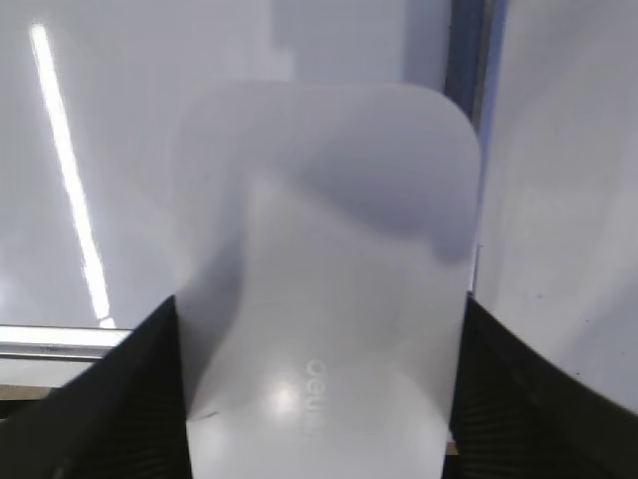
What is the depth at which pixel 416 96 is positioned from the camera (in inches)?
3.59

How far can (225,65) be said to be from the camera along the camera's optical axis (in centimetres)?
18.8

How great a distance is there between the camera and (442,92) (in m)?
0.185

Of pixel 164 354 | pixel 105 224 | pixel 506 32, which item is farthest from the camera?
pixel 105 224

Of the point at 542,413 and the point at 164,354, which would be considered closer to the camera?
the point at 542,413

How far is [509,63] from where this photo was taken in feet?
0.606

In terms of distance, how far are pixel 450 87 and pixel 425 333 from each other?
0.371 feet

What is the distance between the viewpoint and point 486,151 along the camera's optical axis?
7.75 inches

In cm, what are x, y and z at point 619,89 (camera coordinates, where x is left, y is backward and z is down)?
(-11.2, -18.5, -4.9)

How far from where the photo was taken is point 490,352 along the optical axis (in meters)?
0.089

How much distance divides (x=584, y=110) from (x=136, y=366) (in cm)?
18.2

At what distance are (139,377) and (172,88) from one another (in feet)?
0.458

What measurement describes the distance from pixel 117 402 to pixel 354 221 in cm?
5.1

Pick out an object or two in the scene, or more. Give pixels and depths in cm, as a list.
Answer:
- white eraser (329,259): 9.8 cm

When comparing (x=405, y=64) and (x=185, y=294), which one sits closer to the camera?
(x=185, y=294)

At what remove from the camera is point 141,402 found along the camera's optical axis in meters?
0.083

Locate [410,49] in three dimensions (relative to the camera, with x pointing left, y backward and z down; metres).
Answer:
(-0.032, -0.179, -0.063)

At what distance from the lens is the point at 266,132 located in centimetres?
9.3
